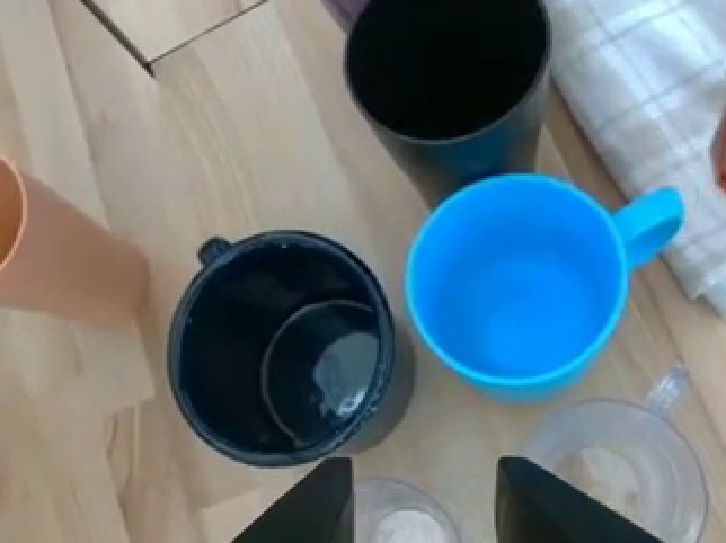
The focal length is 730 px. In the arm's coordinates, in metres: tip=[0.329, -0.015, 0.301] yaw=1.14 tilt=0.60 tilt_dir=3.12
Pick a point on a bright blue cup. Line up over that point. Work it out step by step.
Bright blue cup: pixel (524, 257)
Going straight down, the gripper lands at: (533, 495)
Gap right in the picture ≈ 0.003 m
Gap up in the picture ≈ 0.115 m
Picture right, in the arm's axes = (cos(yaw), sin(yaw)) = (cos(1.14), sin(1.14)) = (0.418, 0.909)
Picture up, in the arm's axes = (-sin(yaw), cos(yaw)) = (-0.909, 0.418)
Move = gap right × picture right + gap up × picture up = 0.003 × (0.418, 0.909) + 0.115 × (-0.909, 0.418) = (-0.103, 0.051) m
New position = tip + move = (0.329, -0.015) + (-0.103, 0.051) = (0.226, 0.036) m
Length of the move = √((-0.103)² + 0.051²) = 0.115 m
Lined up before moving (within 0.02 m)? 0.115 ≥ 0.02, so no
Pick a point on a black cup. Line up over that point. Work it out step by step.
Black cup: pixel (449, 41)
Going straight down, the gripper lands at: (533, 495)
Gap right in the picture ≈ -0.020 m
Gap up in the picture ≈ 0.187 m
Picture right, in the arm's axes = (cos(yaw), sin(yaw)) = (cos(1.14), sin(1.14)) = (0.418, 0.909)
Picture up, in the arm's axes = (-sin(yaw), cos(yaw)) = (-0.909, 0.418)
Move = gap right × picture right + gap up × picture up = -0.020 × (0.418, 0.909) + 0.187 × (-0.909, 0.418) = (-0.178, 0.060) m
New position = tip + move = (0.329, -0.015) + (-0.178, 0.060) = (0.151, 0.045) m
Length of the move = √((-0.178)² + 0.060²) = 0.188 m
Lined up before moving (within 0.02 m)? 0.188 ≥ 0.02, so no
